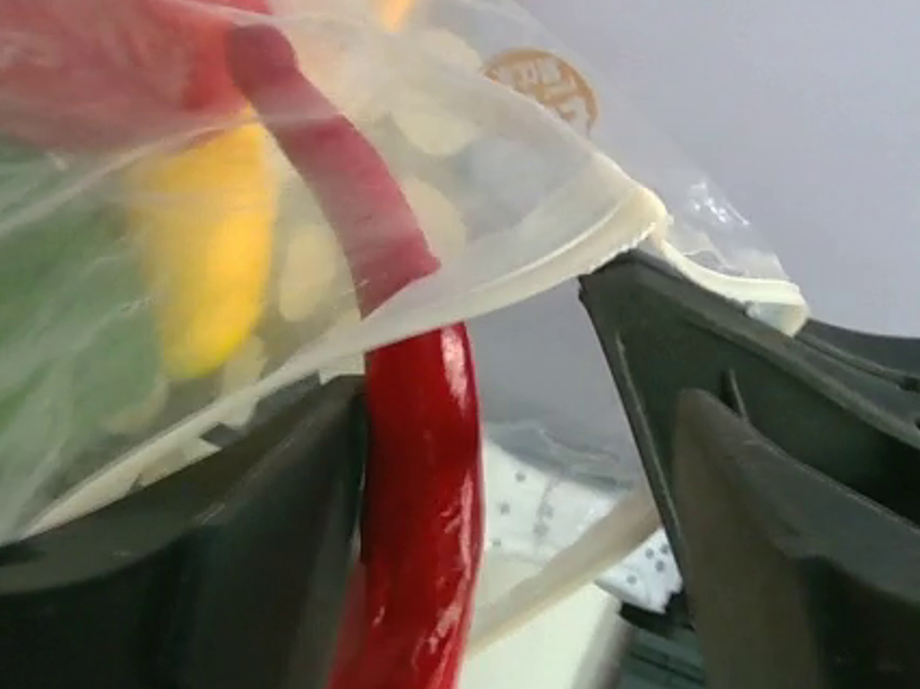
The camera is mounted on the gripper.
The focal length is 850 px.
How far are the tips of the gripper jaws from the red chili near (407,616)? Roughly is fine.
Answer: 4 cm from the fingertips.
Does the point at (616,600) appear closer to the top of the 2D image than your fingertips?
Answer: No.
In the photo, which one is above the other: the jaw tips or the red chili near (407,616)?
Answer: The jaw tips appear above the red chili near (407,616) in the photo.
